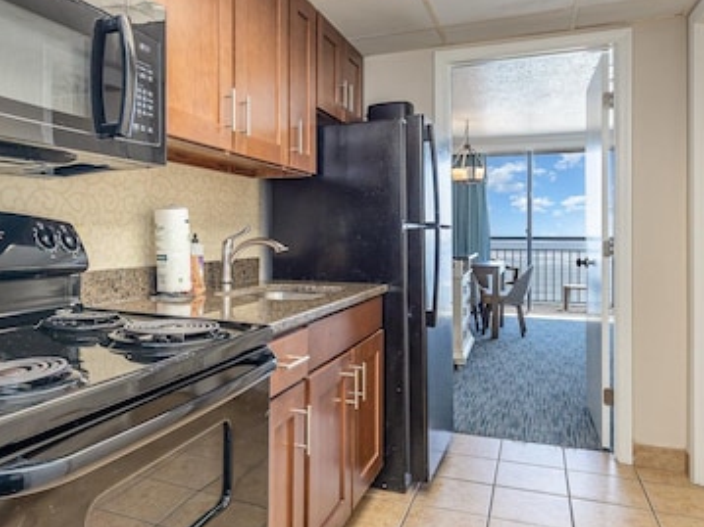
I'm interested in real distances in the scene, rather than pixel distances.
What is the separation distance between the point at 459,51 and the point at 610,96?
2.59ft

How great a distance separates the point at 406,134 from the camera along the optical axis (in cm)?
256

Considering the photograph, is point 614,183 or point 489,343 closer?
point 614,183

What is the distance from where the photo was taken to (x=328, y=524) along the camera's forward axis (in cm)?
194

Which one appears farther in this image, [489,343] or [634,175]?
[489,343]

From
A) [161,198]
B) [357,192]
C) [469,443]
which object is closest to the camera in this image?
[161,198]

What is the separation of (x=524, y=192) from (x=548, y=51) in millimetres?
5642

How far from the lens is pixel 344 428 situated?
2.08 meters

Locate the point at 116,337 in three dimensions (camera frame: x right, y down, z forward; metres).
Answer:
(-0.48, 0.15, 1.18)

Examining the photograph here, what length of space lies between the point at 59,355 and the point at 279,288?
1.43 m

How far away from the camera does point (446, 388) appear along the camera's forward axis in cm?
304

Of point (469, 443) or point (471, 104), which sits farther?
point (471, 104)

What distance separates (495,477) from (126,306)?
1872 mm

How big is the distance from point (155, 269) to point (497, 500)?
168 cm

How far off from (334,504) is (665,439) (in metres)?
1.83

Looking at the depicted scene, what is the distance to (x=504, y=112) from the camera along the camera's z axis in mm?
6328

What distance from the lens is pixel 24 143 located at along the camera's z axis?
1.05 metres

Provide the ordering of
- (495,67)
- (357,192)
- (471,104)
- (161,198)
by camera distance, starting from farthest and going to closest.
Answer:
(471,104)
(495,67)
(357,192)
(161,198)

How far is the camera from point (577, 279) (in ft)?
27.6

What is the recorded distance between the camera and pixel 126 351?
43.1 inches

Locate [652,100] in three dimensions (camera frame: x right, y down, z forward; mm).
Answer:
(1415, -782, 2929)

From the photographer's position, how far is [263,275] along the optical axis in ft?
8.89

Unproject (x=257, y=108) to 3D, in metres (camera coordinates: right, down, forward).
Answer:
(-0.34, -0.55, 2.05)
